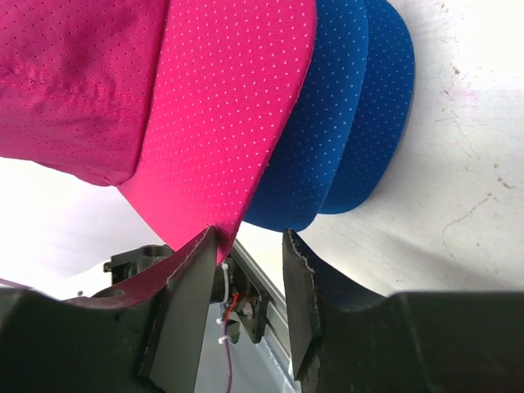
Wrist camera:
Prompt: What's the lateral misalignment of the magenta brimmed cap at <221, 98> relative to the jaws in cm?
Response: left: 1.1

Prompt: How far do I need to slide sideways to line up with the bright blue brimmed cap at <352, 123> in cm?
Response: right: 5.0

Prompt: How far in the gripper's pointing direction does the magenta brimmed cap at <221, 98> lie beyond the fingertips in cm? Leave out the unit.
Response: 3.6

